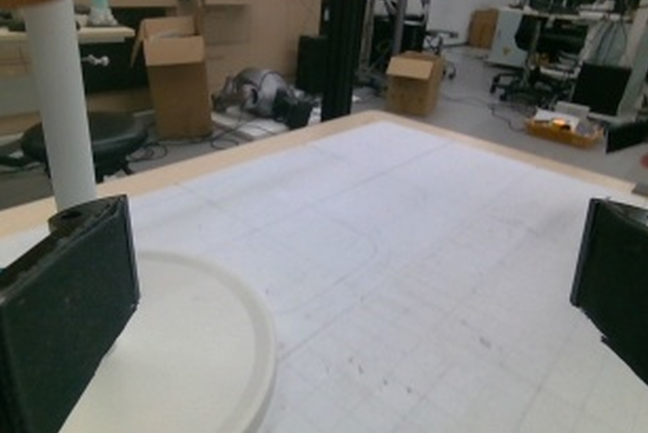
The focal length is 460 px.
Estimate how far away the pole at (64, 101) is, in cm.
19.2
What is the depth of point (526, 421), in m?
0.256
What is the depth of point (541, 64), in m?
4.329
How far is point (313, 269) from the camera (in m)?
0.373
